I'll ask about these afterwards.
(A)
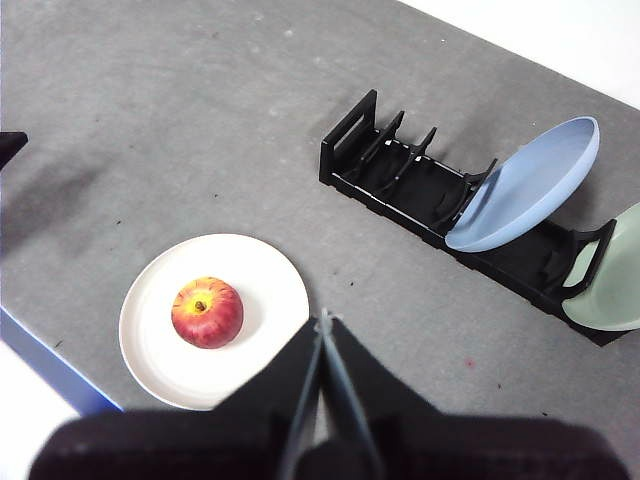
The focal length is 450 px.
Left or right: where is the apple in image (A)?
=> Left.
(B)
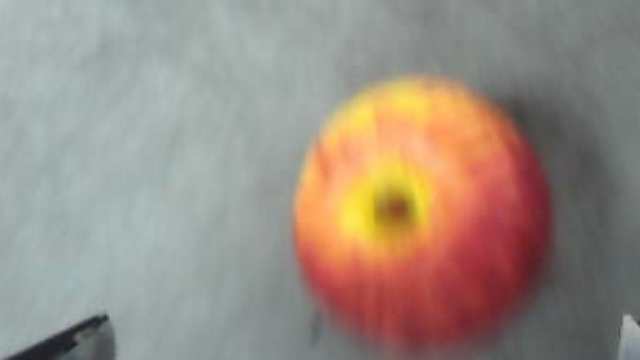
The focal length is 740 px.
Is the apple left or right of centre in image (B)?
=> Right.
